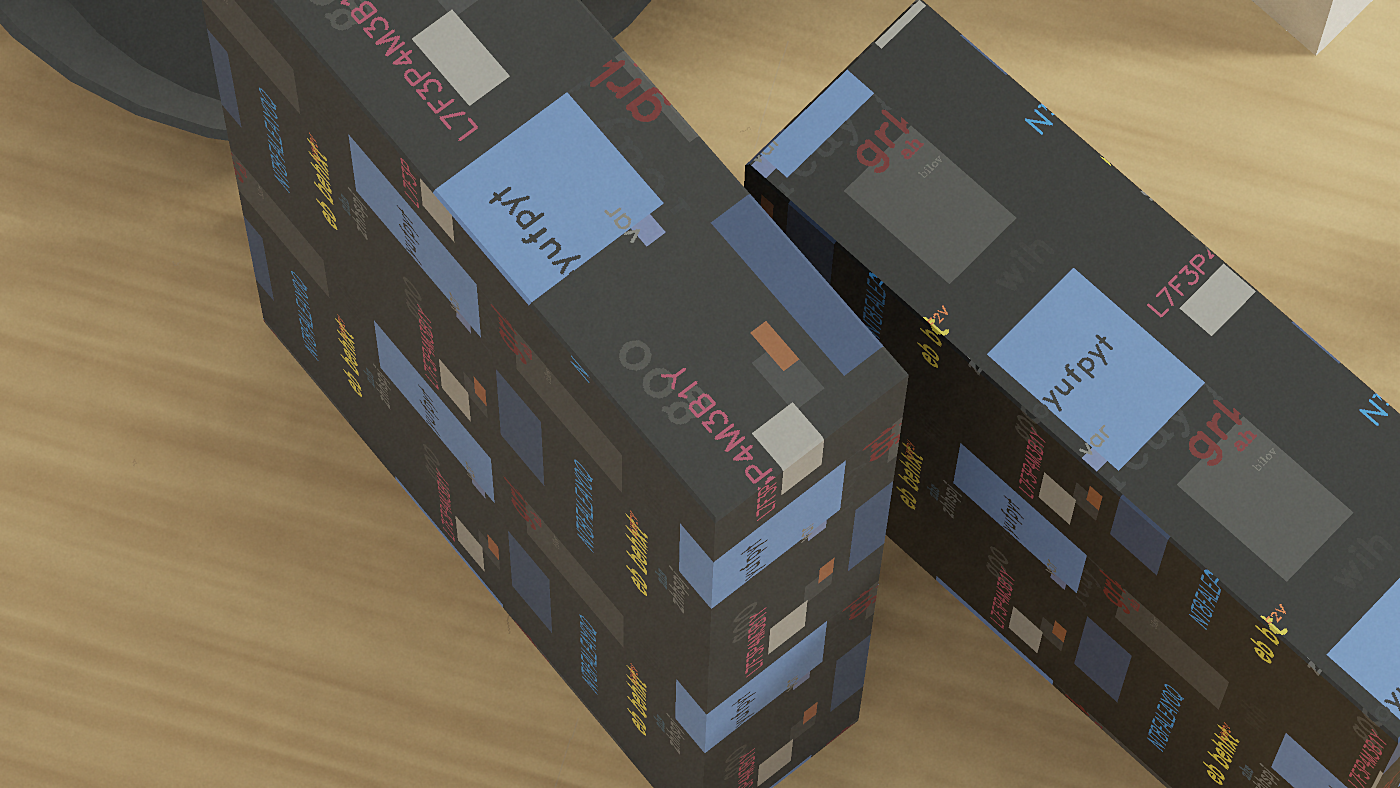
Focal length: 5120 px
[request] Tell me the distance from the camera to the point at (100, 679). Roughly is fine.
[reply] 139 cm.
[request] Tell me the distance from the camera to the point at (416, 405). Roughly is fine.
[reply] 132 cm.
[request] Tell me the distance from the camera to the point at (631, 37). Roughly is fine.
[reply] 146 cm.
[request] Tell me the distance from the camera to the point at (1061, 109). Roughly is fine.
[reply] 145 cm.
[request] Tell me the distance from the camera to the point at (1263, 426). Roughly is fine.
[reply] 124 cm.
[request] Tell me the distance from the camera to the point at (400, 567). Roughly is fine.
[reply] 140 cm.
